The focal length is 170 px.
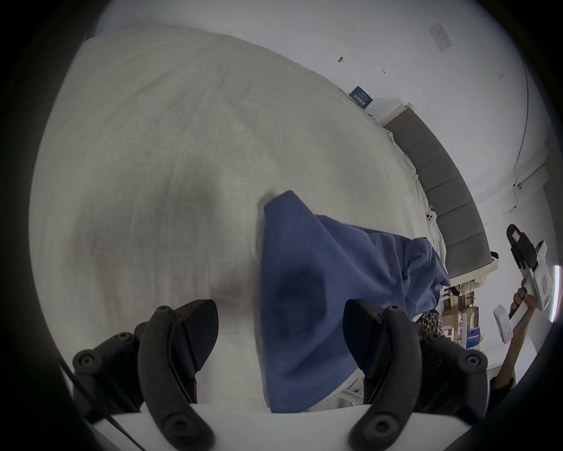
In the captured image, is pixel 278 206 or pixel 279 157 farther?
pixel 279 157

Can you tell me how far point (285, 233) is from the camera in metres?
0.137

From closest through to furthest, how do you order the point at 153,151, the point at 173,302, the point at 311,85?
the point at 173,302, the point at 153,151, the point at 311,85

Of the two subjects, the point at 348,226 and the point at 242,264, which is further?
the point at 348,226

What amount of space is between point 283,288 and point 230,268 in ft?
0.149

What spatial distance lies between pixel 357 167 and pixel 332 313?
28.1 cm

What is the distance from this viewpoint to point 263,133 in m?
0.179

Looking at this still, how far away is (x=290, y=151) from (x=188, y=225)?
5.92 inches

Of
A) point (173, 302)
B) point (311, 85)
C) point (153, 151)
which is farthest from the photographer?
point (311, 85)

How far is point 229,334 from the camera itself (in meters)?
0.091

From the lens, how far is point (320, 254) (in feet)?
0.477

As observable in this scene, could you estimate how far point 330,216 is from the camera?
0.192 meters

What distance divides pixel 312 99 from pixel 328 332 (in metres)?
0.460

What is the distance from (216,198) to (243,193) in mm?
24

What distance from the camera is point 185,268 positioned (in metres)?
0.092

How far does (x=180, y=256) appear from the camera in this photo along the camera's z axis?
0.304 feet

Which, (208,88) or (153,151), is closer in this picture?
(153,151)

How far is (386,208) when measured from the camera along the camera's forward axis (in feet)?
1.046

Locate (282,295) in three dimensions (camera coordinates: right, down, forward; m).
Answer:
(0.000, 0.055, 0.124)

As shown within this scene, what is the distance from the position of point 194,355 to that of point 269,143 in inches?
7.92

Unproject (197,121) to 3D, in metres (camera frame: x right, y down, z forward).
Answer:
(-0.086, -0.107, 0.134)

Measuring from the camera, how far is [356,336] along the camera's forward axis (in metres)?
0.081

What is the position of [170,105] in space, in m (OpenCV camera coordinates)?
(-0.119, -0.129, 0.120)
